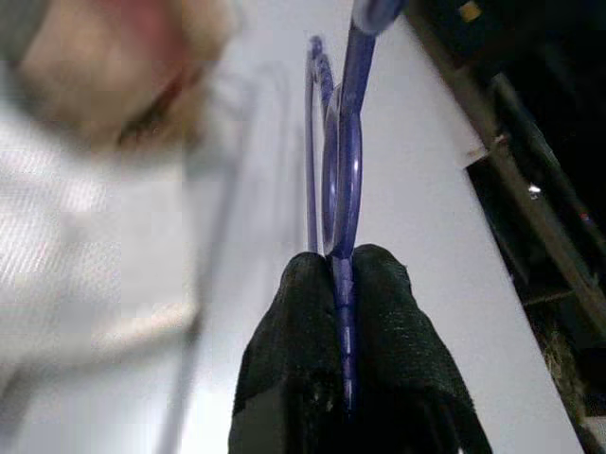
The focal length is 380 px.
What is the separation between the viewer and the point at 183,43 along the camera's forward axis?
16.4 cm

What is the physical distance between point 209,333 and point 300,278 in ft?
0.341

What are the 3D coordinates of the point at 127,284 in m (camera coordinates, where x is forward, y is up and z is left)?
(0.152, -0.025, 0.070)

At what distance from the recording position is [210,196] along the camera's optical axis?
20.9cm

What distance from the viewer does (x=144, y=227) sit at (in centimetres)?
17.0

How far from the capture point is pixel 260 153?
0.256 metres

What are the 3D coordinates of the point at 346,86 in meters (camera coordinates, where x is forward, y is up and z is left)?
(0.078, 0.028, -0.009)

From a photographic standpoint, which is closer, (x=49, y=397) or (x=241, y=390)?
(x=241, y=390)

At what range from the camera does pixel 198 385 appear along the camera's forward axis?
0.515 ft

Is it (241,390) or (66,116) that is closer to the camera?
(241,390)

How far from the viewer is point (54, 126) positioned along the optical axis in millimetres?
156

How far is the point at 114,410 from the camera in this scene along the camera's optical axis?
0.134 metres

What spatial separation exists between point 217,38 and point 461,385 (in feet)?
0.560

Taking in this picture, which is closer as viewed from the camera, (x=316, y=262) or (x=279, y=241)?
(x=316, y=262)

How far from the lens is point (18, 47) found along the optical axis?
0.127 m

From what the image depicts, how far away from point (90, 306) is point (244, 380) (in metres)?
0.098

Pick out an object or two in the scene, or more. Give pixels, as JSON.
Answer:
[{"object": "blue hanger", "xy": [339, 170]}]

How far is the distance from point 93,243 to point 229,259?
0.216ft
